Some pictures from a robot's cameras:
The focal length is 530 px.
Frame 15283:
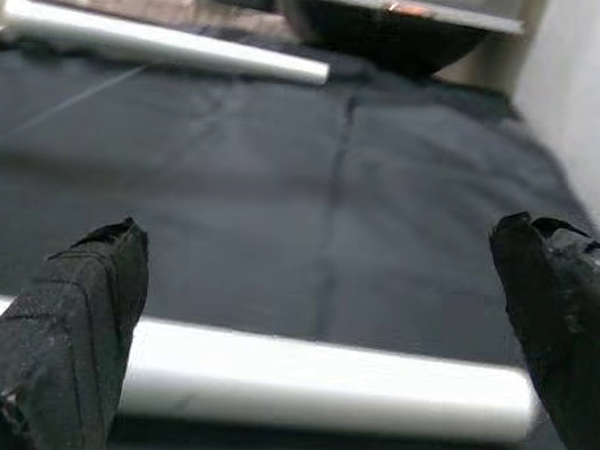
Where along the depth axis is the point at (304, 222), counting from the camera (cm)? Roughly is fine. 40 cm.
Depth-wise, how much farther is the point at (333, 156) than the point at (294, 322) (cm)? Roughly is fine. 23 cm.
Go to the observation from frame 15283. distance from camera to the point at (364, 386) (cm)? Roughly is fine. 23 cm.
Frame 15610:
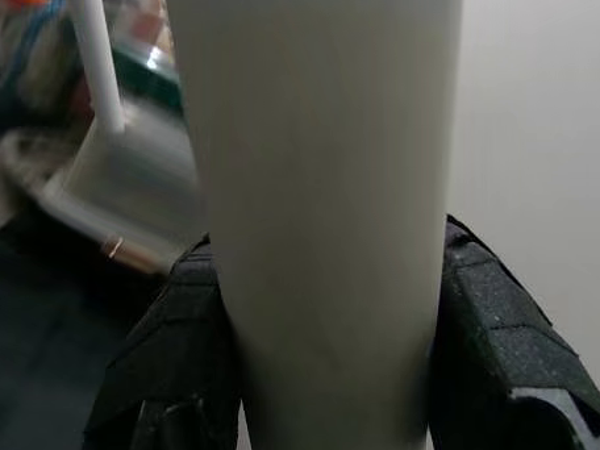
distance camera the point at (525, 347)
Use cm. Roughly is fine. 6 cm.
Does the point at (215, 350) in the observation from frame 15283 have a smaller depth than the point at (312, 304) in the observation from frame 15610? No.
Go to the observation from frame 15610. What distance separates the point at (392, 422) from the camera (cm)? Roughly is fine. 7 cm.
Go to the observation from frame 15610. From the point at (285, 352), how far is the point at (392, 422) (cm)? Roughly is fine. 2 cm.
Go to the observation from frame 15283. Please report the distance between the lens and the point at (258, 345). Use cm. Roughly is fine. 24 cm.
